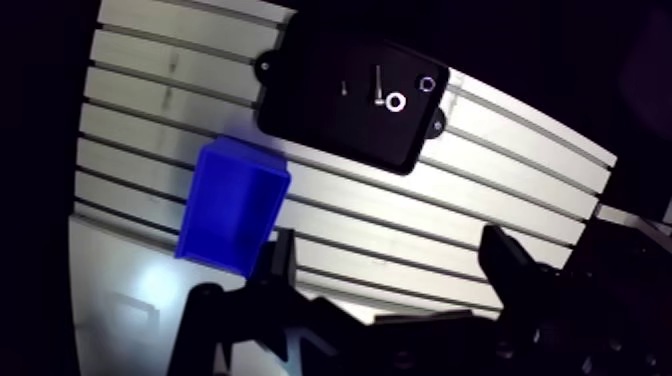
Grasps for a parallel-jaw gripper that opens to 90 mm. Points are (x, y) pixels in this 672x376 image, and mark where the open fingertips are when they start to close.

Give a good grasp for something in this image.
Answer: [[185, 193], [207, 201]]

